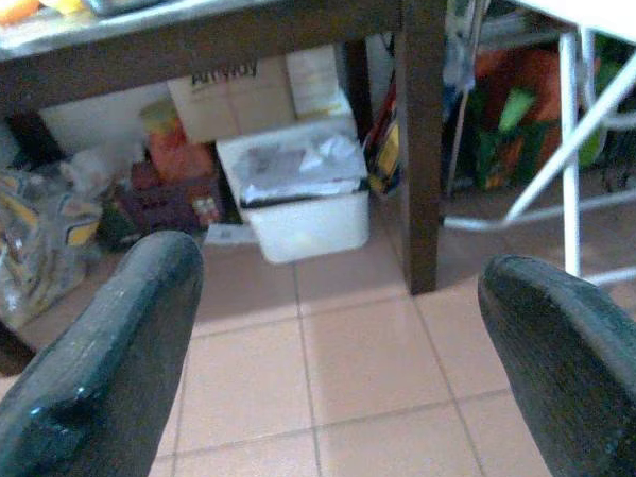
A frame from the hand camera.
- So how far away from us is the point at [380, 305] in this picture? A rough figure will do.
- around 104 centimeters
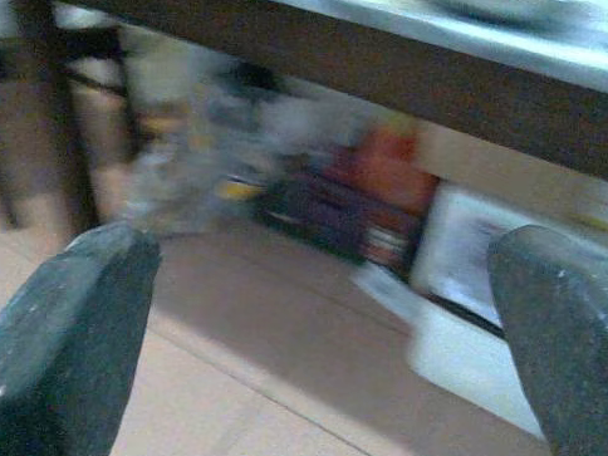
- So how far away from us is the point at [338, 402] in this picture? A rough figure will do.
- around 93 centimeters
